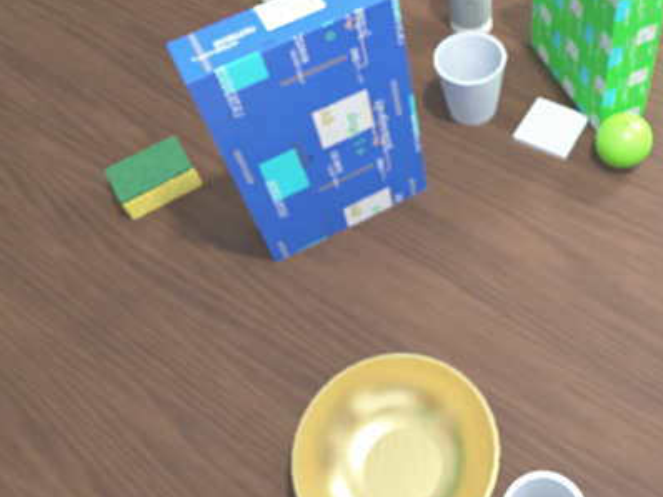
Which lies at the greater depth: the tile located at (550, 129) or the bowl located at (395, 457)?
The tile

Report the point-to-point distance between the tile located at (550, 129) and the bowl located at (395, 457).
41.4 centimetres

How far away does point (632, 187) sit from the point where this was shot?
83.5 centimetres

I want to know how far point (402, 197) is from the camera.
88.0 centimetres

